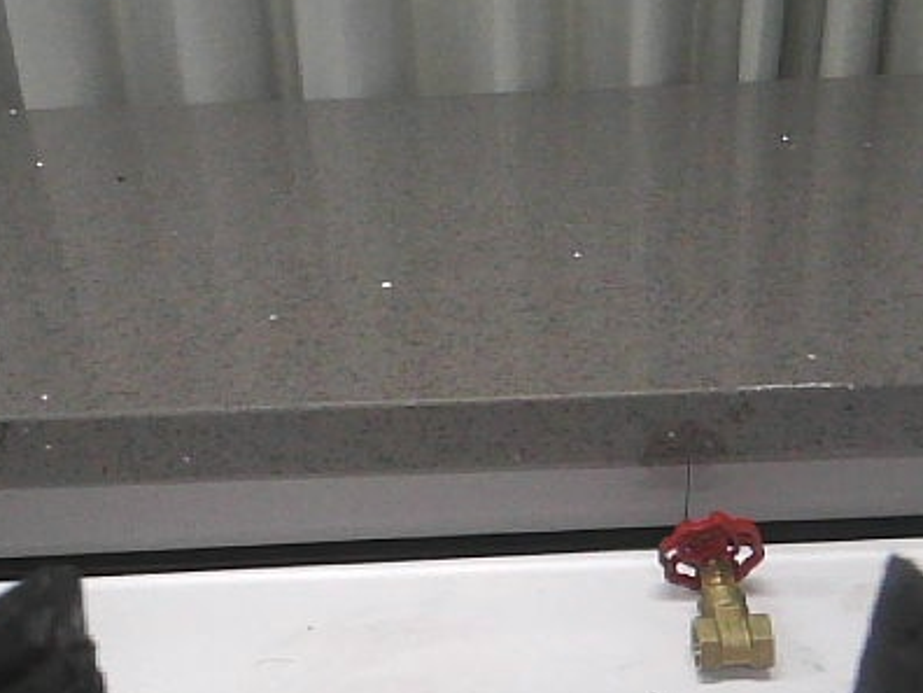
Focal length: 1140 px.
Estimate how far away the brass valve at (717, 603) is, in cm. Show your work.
Physical size ≈ 7.2 cm
Endpoints: (708, 518), (724, 668)
Size in pixels = sqrt((724 - 708)^2 + (668 - 518)^2) = 151 px
Depth = focal length * physical size / size in pixels = 1140 * 7.2 / 151 = 54.4 cm
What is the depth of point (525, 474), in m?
0.591
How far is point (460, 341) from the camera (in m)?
0.625
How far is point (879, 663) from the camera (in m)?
0.103
